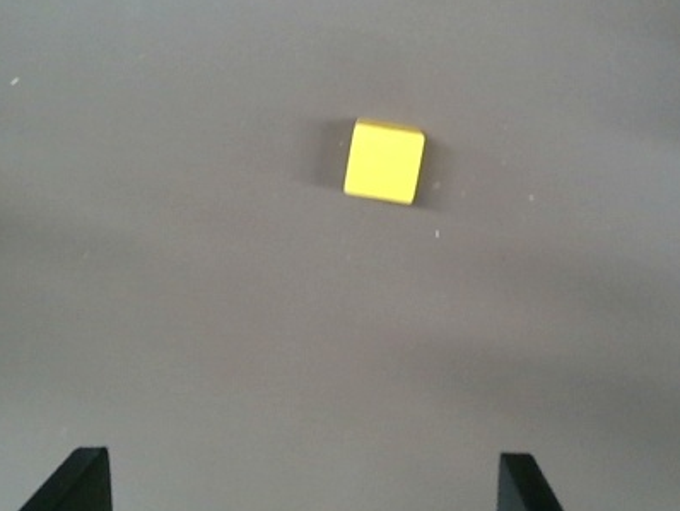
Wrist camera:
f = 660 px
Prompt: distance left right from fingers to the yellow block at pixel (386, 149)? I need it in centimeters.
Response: The arm's lateral step to align the jaws with the yellow block at pixel (386, 149) is 3.8 cm right.

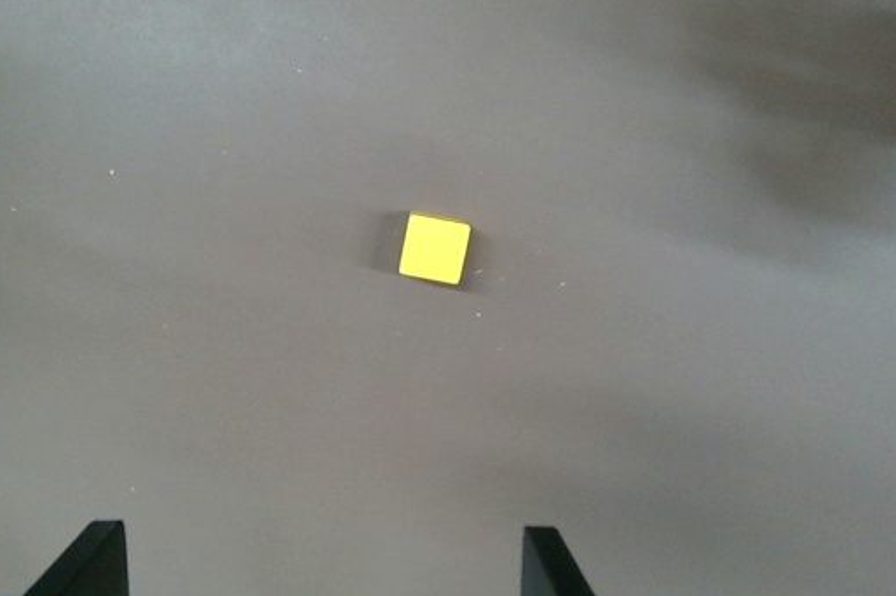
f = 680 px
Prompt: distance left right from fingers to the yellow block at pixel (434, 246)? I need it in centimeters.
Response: The arm's lateral step to align the jaws with the yellow block at pixel (434, 246) is 6.4 cm right.

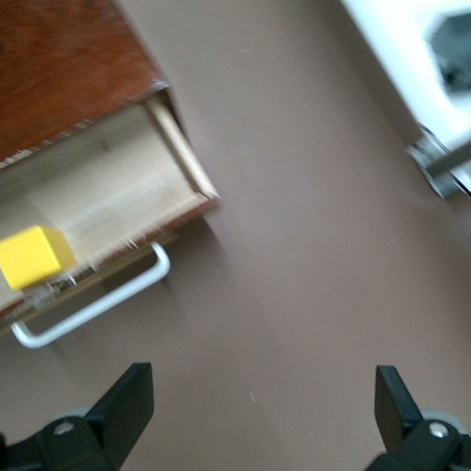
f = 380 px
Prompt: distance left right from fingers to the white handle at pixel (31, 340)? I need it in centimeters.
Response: The arm's lateral step to align the jaws with the white handle at pixel (31, 340) is 24.9 cm left.

